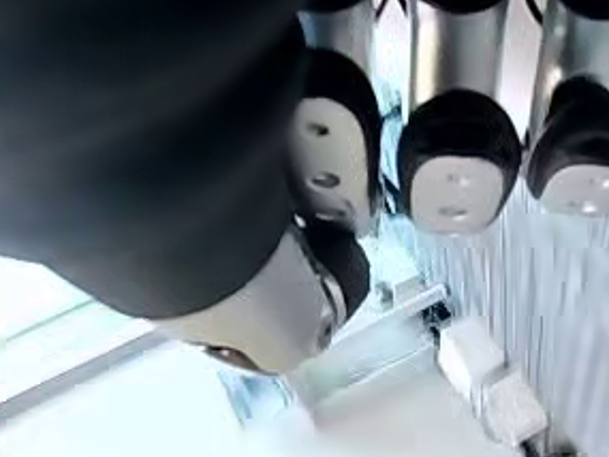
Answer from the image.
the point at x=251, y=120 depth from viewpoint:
2.8 in
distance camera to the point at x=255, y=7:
2.4 in
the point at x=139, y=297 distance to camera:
3.5 in
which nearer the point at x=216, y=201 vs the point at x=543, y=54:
The point at x=216, y=201
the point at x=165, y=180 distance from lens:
2.7 in
